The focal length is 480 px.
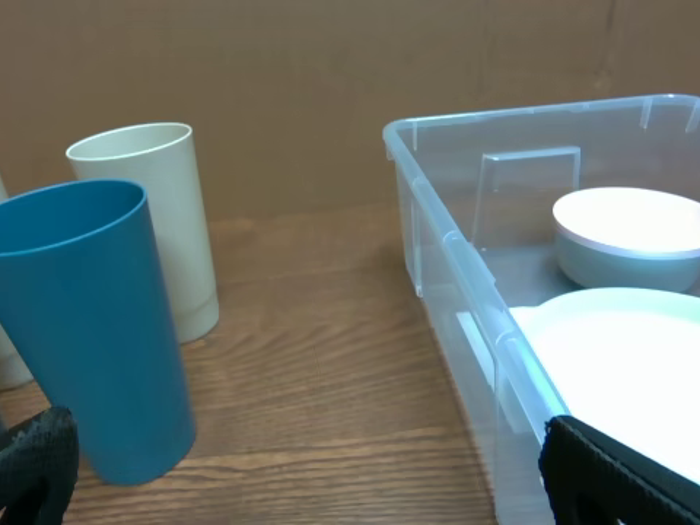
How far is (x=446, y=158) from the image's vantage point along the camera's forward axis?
443 millimetres

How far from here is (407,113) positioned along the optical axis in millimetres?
575

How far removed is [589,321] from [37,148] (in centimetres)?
59.7

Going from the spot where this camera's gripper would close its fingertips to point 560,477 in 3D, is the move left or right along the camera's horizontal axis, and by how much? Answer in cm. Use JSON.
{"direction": "right", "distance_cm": 4.8}

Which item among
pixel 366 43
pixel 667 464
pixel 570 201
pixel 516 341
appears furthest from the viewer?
pixel 366 43

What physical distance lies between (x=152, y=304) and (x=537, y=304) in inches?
12.07

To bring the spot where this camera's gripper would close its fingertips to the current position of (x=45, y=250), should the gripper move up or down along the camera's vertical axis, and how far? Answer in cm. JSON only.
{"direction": "up", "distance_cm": 3.9}

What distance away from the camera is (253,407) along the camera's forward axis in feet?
1.064

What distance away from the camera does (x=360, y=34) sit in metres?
0.524

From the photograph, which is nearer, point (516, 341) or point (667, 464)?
point (516, 341)

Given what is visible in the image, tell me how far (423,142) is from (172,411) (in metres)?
0.308

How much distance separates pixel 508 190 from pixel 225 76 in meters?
0.329

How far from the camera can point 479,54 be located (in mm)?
553

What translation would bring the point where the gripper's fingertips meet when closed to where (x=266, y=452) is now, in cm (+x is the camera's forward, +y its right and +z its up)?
(19.6, -4.4, -8.5)

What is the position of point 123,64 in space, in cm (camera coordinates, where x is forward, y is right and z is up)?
(50.2, -25.0, 21.8)

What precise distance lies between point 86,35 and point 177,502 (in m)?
0.475

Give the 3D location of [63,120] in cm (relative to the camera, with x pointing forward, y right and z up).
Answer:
(52.2, -33.2, 16.5)

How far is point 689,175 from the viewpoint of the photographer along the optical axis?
0.437 meters

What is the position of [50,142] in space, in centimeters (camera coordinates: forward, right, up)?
(53.1, -35.4, 14.2)

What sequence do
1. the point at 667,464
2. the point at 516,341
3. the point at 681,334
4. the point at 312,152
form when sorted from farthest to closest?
the point at 312,152, the point at 681,334, the point at 667,464, the point at 516,341

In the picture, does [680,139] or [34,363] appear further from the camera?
[680,139]

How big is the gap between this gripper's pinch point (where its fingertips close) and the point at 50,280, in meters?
0.160

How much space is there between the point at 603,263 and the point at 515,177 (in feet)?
0.400

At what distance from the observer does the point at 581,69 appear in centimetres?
57.8

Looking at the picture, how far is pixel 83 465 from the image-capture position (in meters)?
0.286

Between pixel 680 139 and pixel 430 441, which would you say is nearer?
pixel 430 441

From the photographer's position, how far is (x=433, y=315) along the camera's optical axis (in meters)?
0.374
